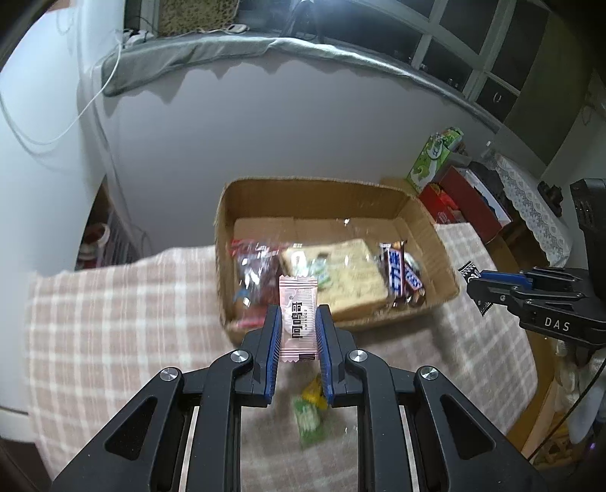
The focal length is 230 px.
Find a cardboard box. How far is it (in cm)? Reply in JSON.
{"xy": [303, 210], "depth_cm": 30.2}
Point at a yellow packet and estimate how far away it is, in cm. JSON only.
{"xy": [312, 393], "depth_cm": 18.9}
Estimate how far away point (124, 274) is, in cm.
21.8
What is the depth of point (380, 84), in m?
0.52
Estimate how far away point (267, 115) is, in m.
0.53
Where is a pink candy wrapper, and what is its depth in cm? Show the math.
Position in the image: (297, 291)
Edges: (298, 276), (298, 361)
Size in the image = 361 − 276 = 85 px
Physical size ≈ 4.8 cm
Distance from the camera = focal length × physical size ÷ size in the image = 230 × 4.8 ÷ 85 = 13.0 cm
